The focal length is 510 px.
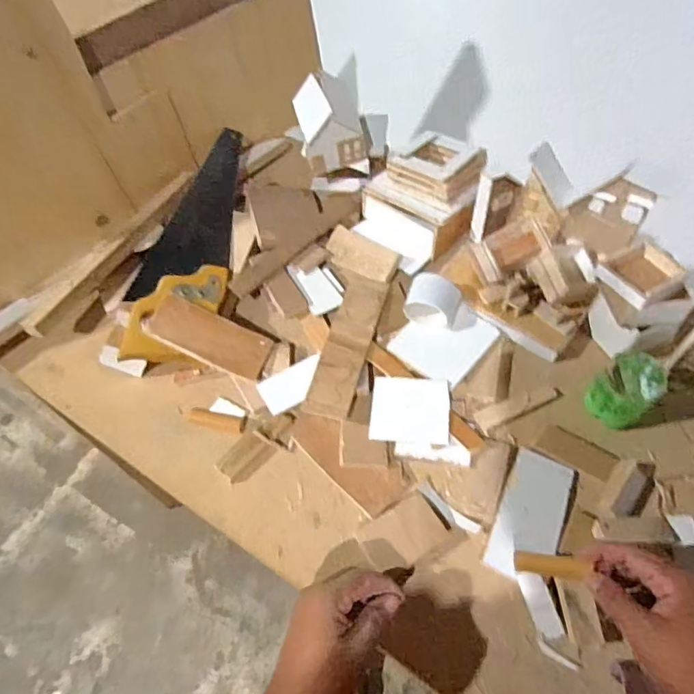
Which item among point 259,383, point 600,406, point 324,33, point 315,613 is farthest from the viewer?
point 324,33

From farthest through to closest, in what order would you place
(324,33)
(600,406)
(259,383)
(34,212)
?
(324,33)
(34,212)
(259,383)
(600,406)

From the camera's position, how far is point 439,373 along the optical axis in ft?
1.941

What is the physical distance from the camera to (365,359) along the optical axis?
1.915 ft

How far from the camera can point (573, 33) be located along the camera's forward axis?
96.9 centimetres

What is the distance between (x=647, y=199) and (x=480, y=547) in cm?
39.4

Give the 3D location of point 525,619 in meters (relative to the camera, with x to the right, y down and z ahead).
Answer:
(0.160, 0.245, 0.460)

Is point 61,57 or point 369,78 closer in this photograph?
point 61,57

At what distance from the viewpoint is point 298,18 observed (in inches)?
31.13

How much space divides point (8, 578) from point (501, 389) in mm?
1397

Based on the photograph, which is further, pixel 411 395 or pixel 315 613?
pixel 411 395

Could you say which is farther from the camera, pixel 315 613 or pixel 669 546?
pixel 669 546

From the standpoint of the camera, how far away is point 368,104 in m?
1.148

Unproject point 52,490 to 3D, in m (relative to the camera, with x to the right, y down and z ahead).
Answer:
(-0.815, 0.397, 1.416)

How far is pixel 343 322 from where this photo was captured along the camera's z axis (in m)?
0.608

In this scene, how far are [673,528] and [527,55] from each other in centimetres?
91.2

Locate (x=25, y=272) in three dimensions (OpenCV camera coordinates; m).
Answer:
(-0.422, -0.097, 0.674)

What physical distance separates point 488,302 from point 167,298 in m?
0.382

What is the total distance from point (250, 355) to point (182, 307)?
0.096m

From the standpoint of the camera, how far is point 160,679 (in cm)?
116.8

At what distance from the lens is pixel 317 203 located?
0.751 meters

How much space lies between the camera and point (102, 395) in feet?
1.994

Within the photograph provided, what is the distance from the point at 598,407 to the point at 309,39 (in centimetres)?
70.6
